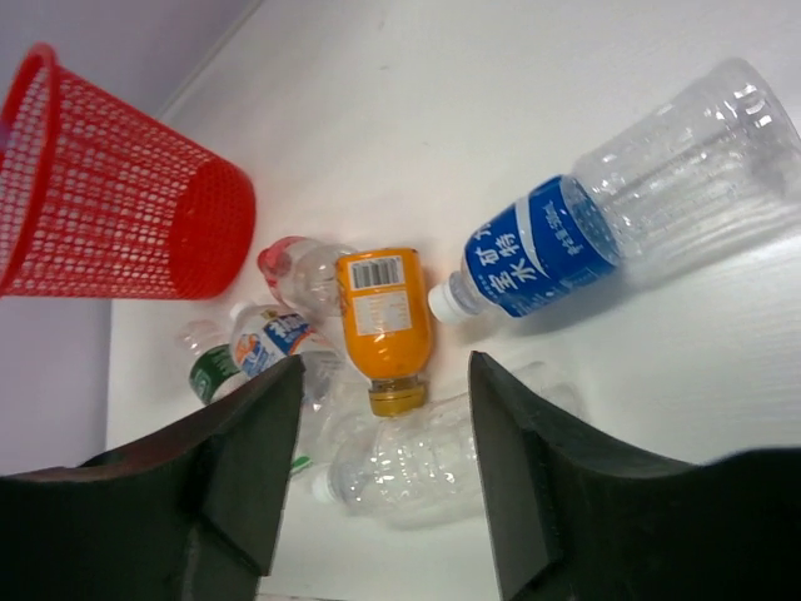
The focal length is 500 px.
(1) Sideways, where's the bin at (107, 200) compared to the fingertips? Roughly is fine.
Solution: I'd say 255 millimeters to the left.
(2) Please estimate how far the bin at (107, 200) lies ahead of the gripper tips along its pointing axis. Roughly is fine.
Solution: 269 millimeters.
